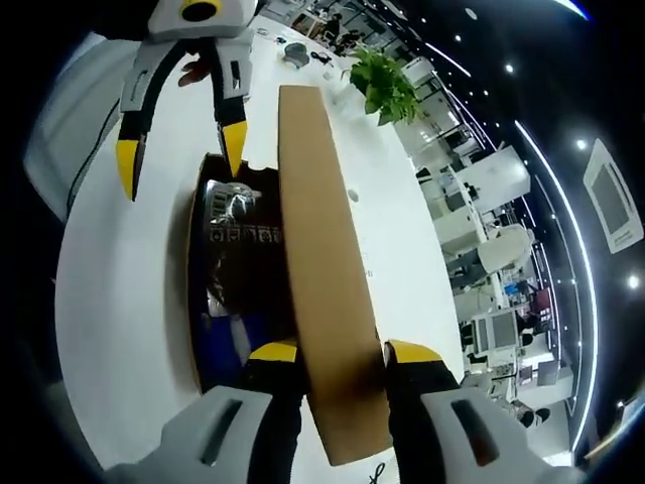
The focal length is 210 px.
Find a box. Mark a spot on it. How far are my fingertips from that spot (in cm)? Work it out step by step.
Where the fingertips would meet: pixel (355, 332), depth ≈ 12.8 cm
Box: pixel (339, 345), depth ≈ 9.4 cm
Ahead = object depth − fingertip depth = 9.4 − 12.8 = -3.4 cm
Right of the fingertips ≈ -1.1 cm
Down from the fingertips ≈ -0.8 cm
Distance = √(ahead² + right² + down²) = √((-3.4)² + (-1.1)² + (-0.8)²) = 3.7 cm
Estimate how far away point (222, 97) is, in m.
0.115
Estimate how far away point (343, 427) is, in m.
0.079
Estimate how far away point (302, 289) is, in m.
0.100
